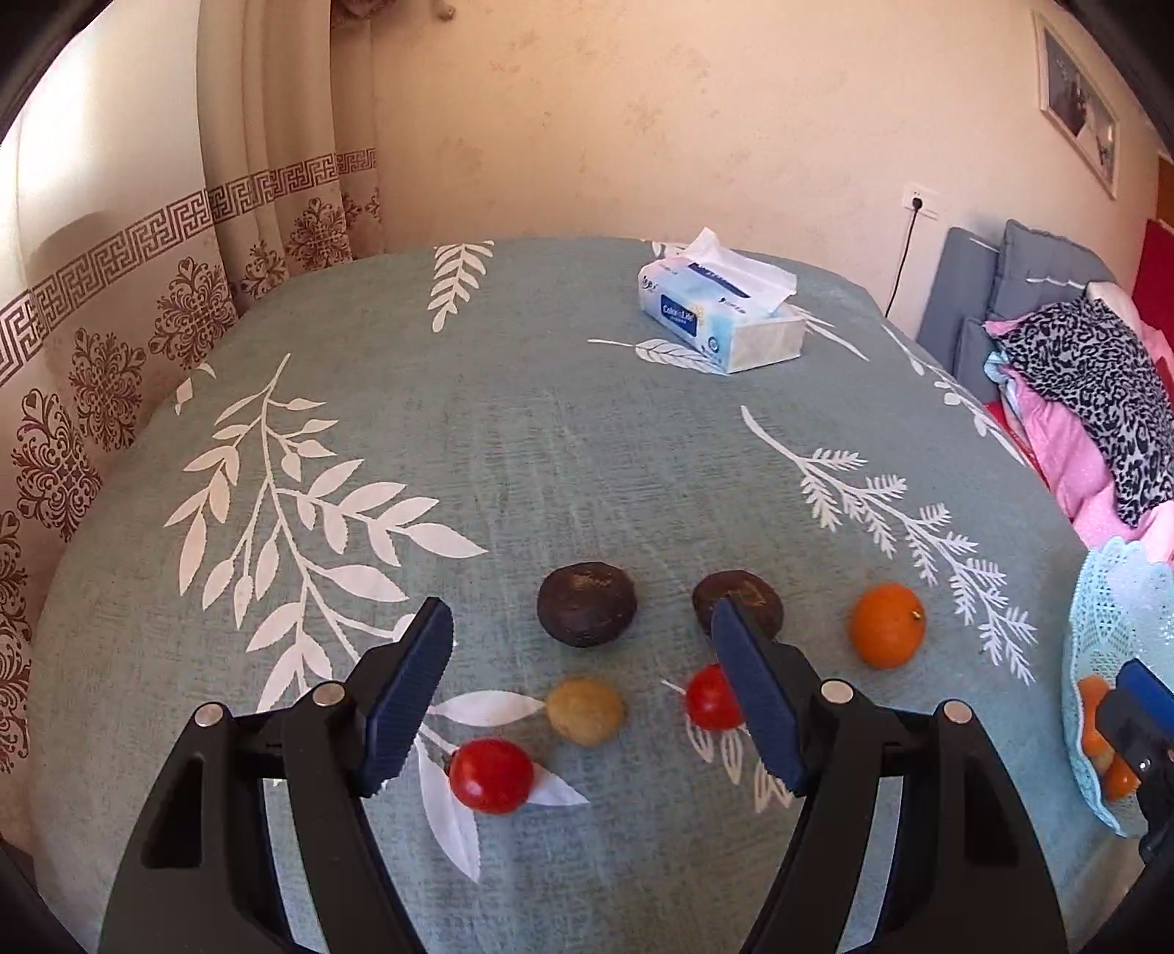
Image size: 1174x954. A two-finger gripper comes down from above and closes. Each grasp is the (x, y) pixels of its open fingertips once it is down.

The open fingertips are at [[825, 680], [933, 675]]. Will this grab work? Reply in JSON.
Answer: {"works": false, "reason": "slips"}

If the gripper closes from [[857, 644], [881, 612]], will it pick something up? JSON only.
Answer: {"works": false, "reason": "too_narrow"}

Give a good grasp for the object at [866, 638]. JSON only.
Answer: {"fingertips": [[843, 586], [911, 683]]}

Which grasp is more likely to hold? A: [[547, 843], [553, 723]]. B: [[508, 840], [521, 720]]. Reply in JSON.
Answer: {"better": "B", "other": "slips"}

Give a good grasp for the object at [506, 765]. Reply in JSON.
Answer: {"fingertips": [[426, 782], [565, 767]]}

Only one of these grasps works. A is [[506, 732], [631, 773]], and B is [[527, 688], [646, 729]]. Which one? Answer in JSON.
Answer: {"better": "B", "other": "slips"}

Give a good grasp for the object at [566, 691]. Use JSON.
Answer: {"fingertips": [[520, 703], [647, 726]]}

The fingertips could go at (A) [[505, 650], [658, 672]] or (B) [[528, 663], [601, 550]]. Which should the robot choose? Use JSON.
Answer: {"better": "B", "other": "slips"}

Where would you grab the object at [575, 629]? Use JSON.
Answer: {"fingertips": [[514, 603], [660, 618]]}

